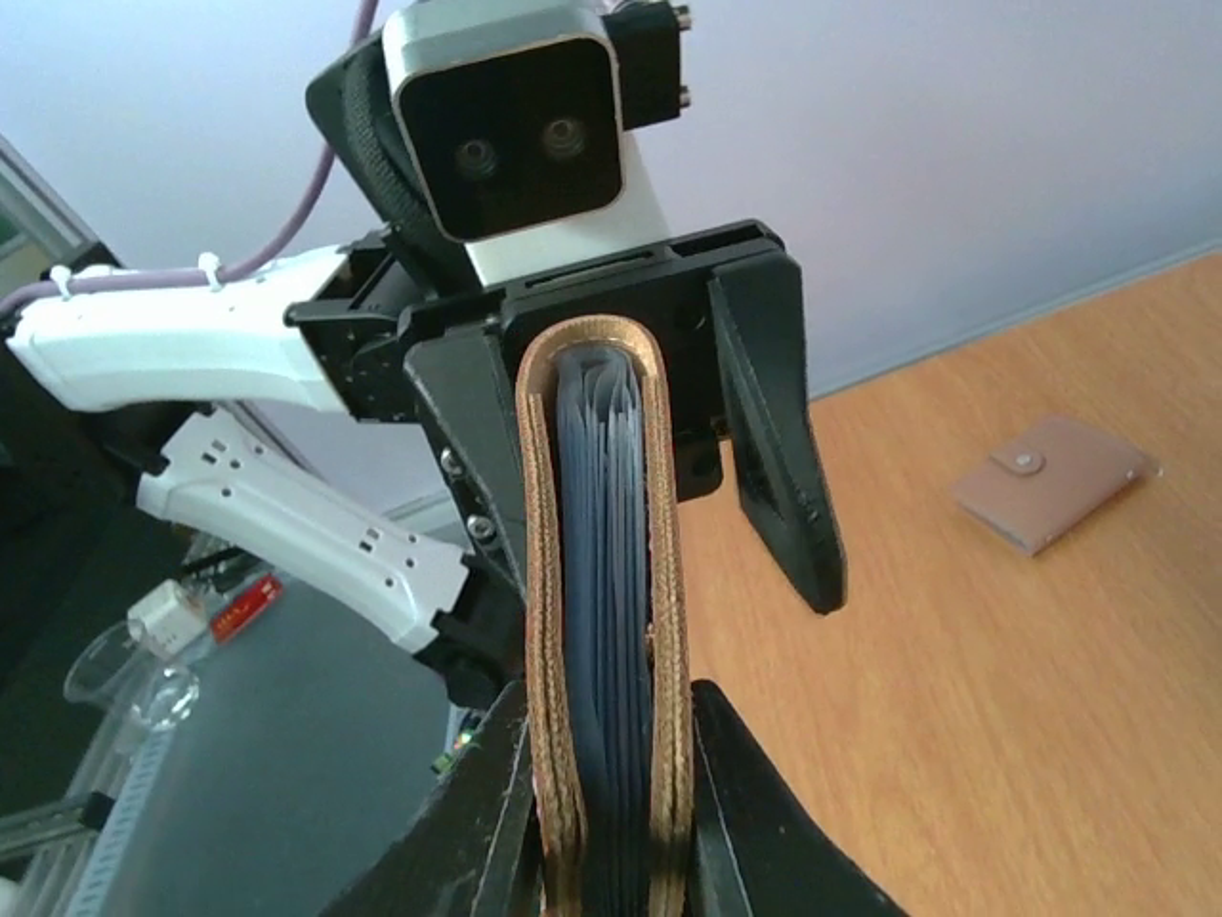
[request] Which horizontal direction in the camera image points from the wallet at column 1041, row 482 toward the leather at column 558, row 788: right or left?
[reply] Left.
[request] If a cord tied at the lens exactly reached the wallet, would it be too short for the leather?
[reply] No.
[request] Reading the image from left to right, which do you come to first, the wallet or the leather?
[reply] The leather.
[request] Suppose the lens is sharp at the distance of the wallet. Is the leather blurry from being behind the focus or in front of the focus?
[reply] In front of the focus.
